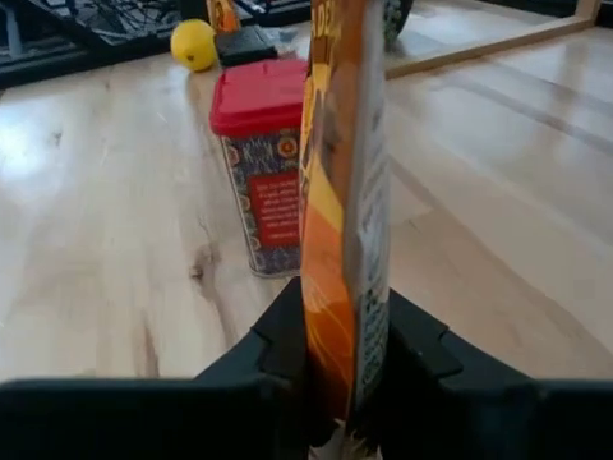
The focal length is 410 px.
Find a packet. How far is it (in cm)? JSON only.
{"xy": [344, 157], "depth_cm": 6.0}
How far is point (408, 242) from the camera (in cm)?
20.6
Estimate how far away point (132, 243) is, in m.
0.234
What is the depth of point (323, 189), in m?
0.063
